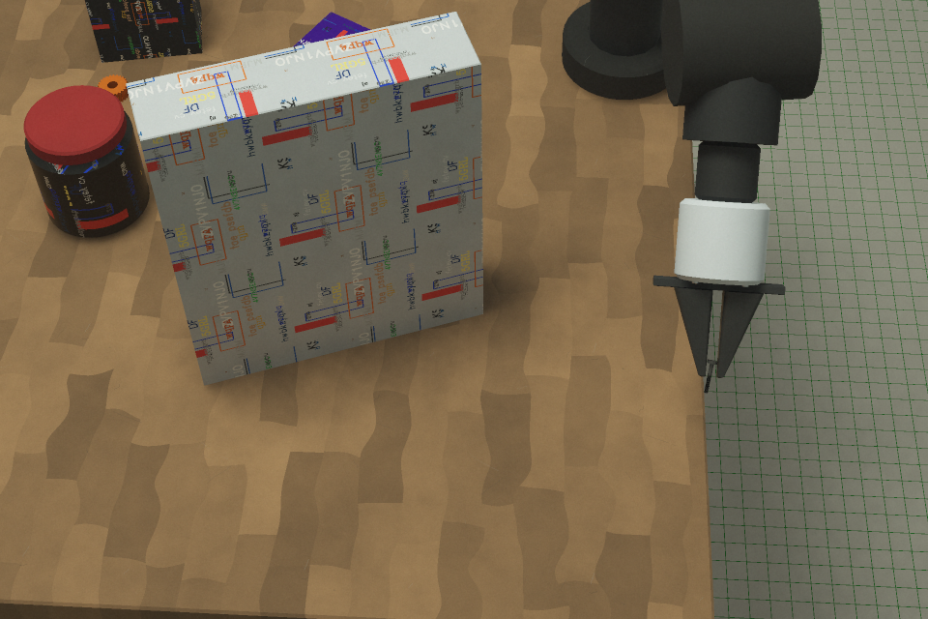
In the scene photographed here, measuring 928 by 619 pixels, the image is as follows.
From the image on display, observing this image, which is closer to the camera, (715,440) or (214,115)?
(214,115)

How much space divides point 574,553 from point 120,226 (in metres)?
0.480

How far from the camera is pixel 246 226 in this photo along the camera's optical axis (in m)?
1.041

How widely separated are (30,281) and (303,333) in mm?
251

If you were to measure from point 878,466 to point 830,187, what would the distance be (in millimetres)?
536

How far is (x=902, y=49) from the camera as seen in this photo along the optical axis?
262.8 centimetres

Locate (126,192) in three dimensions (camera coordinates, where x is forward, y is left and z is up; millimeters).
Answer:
(1234, 280, 96)

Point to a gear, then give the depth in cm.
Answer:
[115, 86], 136.8 cm

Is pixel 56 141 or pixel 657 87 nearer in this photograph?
pixel 56 141

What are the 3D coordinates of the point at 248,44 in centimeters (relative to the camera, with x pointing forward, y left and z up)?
(140.8, 20.3, 25.1)

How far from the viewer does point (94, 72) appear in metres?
1.388

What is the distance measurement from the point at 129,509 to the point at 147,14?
49.3cm

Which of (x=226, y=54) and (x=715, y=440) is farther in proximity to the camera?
(x=715, y=440)

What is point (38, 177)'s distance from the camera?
47.88 inches

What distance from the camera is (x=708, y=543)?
107.0 centimetres

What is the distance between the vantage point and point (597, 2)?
1310 mm

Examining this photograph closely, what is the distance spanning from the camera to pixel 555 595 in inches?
41.17

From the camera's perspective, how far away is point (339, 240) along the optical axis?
42.57 inches
